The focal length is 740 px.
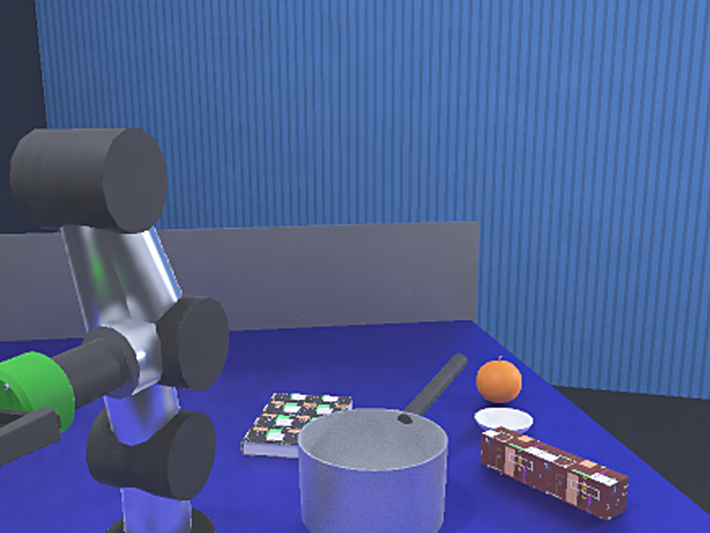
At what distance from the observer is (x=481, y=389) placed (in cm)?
118.3

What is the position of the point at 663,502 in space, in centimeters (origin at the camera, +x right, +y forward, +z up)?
(36.6, 88.4, -28.0)

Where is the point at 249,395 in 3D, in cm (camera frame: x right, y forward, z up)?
(-17.6, 122.7, -21.5)

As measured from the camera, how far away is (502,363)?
3.899 feet

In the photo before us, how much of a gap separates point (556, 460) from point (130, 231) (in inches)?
22.72

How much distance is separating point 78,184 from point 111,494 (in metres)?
0.47

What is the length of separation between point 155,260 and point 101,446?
0.20 m

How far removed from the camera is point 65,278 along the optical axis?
1.53 metres

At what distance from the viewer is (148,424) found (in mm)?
687

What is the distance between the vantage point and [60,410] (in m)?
0.54

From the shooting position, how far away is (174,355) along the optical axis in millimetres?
640

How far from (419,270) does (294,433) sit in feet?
2.31

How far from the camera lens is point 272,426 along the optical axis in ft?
3.45

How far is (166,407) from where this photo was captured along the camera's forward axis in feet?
2.28
